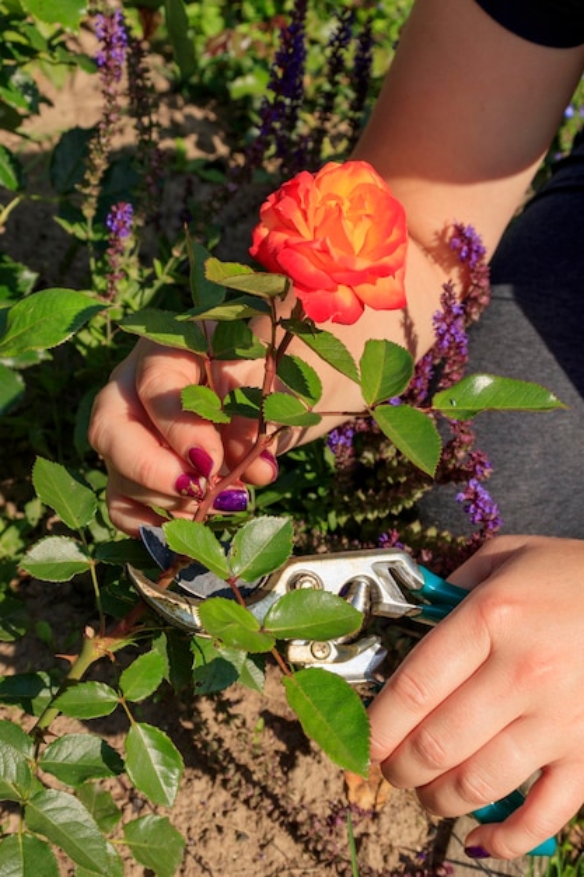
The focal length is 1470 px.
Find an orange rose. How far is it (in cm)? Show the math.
Pixel: (336, 241)
Endpoints: (292, 180), (390, 310)
Apparent size = sqrt((390 - 292)^2 + (310 - 180)^2) = 163 px
Physical size: about 5.9 cm
Distance = focal length * physical size / apparent size = 1470 * 5.9 / 163 = 53.2 cm
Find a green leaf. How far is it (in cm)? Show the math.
Pixel: (493, 397)
Endpoints: (433, 398), (556, 397)
Apparent size = sqrt((556 - 433)^2 + (398 - 397)^2) = 123 px
Physical size: about 5.0 cm
Distance = focal length * physical size / apparent size = 1470 * 5.0 / 123 = 59.8 cm
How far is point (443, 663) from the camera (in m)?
0.644
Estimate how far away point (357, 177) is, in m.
0.541
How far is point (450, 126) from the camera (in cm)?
85.5
